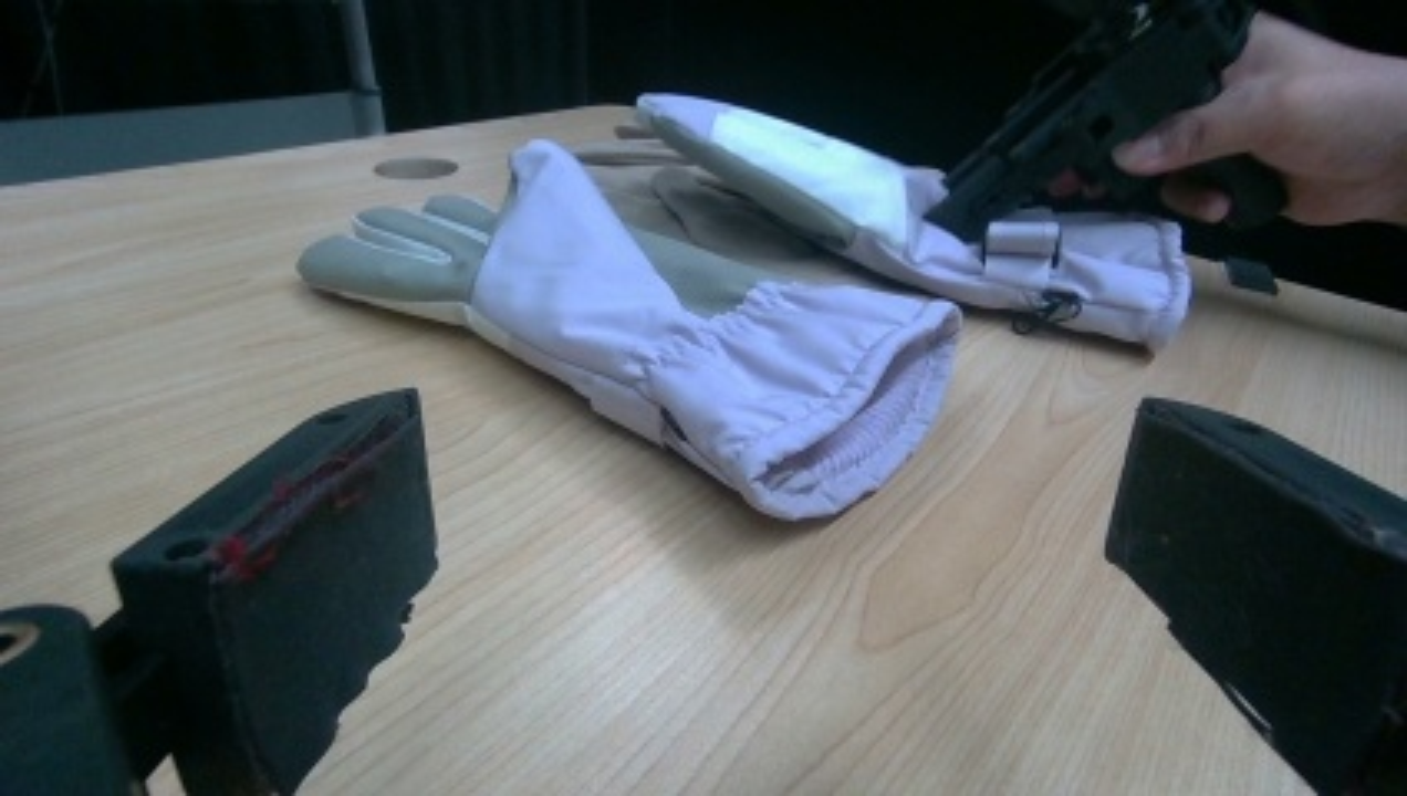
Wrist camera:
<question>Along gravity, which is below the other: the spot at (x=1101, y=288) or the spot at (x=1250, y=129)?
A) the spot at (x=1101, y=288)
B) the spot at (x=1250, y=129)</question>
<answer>A</answer>
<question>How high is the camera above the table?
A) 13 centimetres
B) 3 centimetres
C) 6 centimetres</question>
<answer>A</answer>
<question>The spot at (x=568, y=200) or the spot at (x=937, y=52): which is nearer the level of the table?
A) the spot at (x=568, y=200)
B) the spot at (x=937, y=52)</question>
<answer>A</answer>
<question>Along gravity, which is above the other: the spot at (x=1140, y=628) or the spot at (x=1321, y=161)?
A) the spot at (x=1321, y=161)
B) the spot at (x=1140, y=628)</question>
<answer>A</answer>
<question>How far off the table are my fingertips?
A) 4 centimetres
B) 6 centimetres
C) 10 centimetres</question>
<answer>B</answer>
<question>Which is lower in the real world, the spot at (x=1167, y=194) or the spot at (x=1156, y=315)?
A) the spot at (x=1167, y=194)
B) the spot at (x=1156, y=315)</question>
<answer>B</answer>
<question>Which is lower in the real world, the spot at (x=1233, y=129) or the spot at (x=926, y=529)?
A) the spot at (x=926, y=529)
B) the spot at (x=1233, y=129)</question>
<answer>A</answer>
